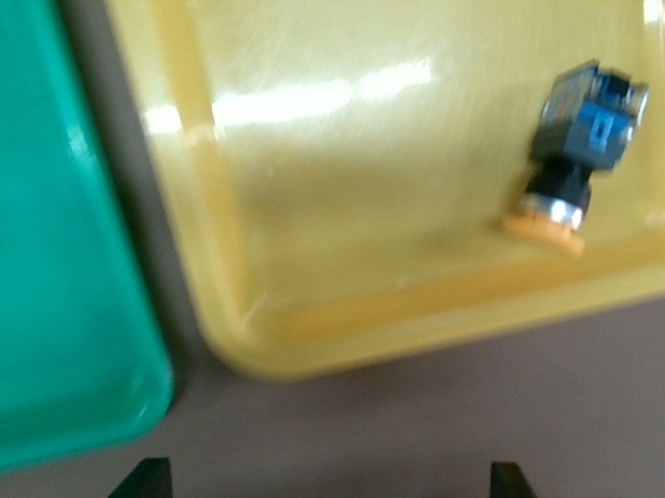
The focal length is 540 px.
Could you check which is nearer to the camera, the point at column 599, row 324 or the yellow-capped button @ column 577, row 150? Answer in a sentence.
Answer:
In the comparison between the point at column 599, row 324 and the yellow-capped button @ column 577, row 150, the closer to the camera is the yellow-capped button @ column 577, row 150.
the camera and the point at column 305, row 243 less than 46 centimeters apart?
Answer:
Yep.
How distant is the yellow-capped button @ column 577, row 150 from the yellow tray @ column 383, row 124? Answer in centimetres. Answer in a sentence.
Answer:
A straight line from the yellow tray @ column 383, row 124 to the yellow-capped button @ column 577, row 150 would be 8.8 centimeters long.
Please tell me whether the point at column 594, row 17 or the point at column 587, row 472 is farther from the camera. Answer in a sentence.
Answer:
In this photo, of the point at column 594, row 17 and the point at column 587, row 472, the more distant one is the point at column 587, row 472.
